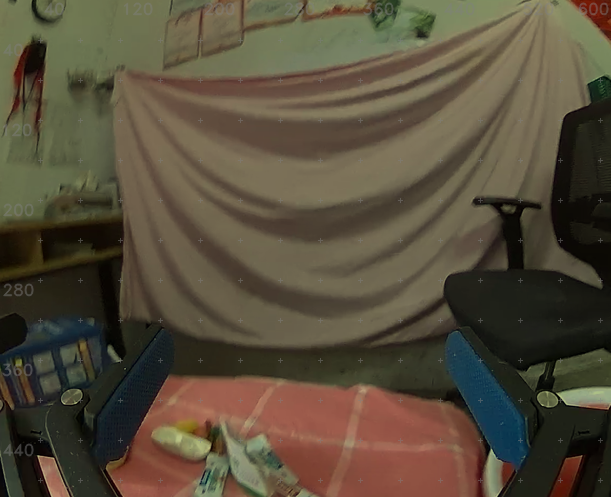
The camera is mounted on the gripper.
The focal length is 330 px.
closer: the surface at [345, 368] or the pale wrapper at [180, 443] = pale wrapper at [180, 443]
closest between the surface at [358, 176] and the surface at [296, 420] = surface at [296, 420]
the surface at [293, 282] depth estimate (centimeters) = 108
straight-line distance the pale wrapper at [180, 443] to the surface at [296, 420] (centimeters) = 12
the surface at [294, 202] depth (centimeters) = 105
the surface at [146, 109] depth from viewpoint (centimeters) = 114
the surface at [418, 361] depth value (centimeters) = 110
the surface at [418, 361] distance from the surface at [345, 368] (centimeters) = 27
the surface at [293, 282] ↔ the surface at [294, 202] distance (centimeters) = 27
